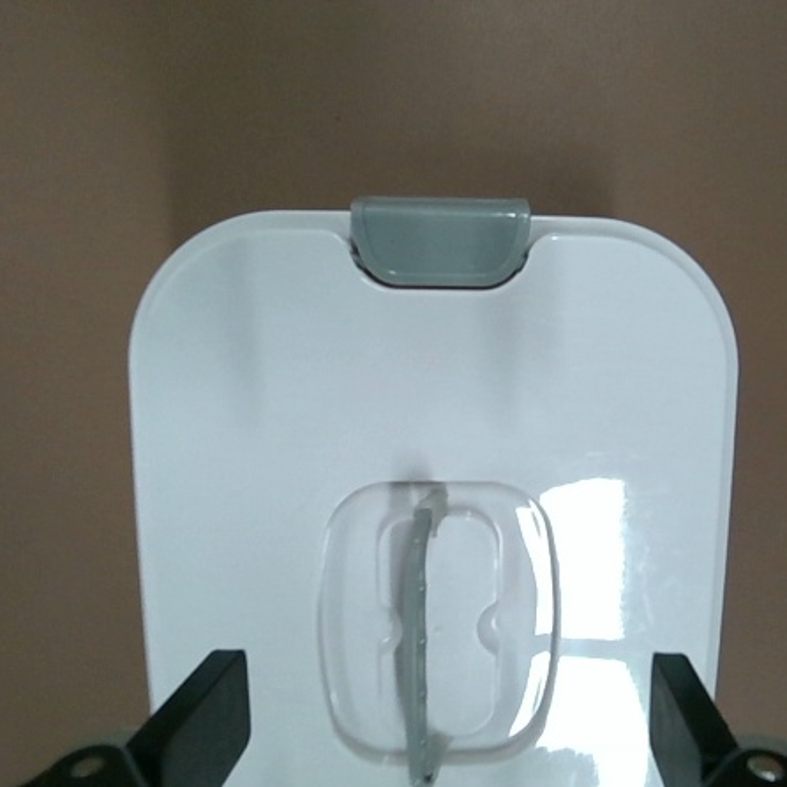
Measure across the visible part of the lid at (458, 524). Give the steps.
Physical span: about 23.0 cm
Endpoints: (138, 524), (726, 524)
Span in pixels = 726 - 138 = 588 px
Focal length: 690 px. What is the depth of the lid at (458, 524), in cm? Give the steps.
Distance = focal length * physical span / span in pixels = 690 * 23.0 / 588 = 27.0 cm
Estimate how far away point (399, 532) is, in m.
0.266
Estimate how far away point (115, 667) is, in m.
0.429
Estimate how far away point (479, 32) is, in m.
0.382
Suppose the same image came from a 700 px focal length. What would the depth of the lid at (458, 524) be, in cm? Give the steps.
Distance = focal length * physical span / span in pixels = 700 * 23.0 / 588 = 27.4 cm
